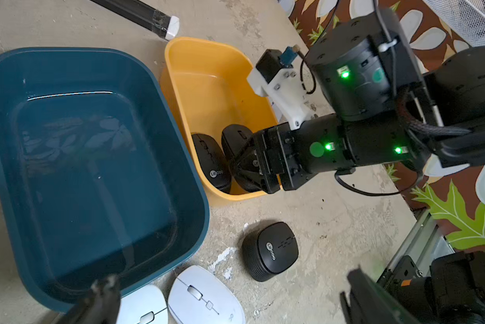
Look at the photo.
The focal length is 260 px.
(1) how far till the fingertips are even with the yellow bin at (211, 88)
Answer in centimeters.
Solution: 39.2 centimeters in the pointing direction.
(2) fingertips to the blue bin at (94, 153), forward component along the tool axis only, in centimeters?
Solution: Estimated 20.9 centimeters.
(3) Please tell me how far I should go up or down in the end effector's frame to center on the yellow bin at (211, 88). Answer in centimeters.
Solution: It's 4.6 centimeters down.
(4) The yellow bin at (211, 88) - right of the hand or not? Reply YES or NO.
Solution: NO
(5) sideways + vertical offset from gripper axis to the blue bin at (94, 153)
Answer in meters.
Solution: You'd move 0.172 meters to the left and 0.066 meters down.
